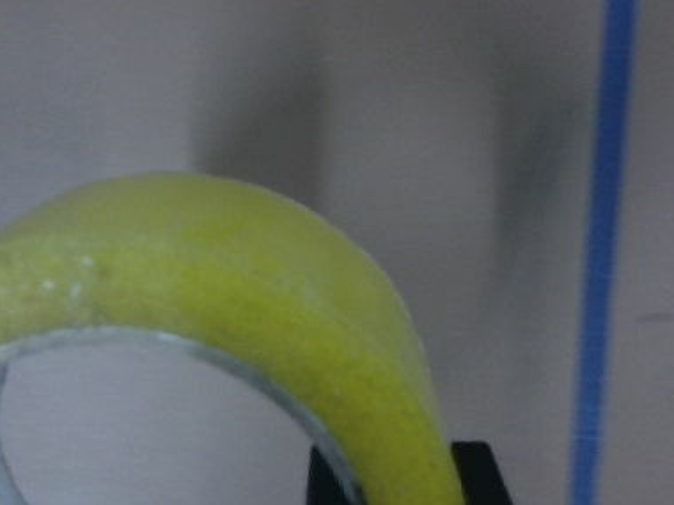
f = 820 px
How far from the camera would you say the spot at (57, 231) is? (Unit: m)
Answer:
0.119 metres
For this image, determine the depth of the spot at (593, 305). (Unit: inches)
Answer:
10.6 inches
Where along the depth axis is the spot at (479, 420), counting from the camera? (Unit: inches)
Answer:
10.9 inches
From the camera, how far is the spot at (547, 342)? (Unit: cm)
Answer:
27.2 centimetres
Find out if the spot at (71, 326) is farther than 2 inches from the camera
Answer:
Yep
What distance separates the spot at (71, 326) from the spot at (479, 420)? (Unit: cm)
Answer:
18.7 centimetres
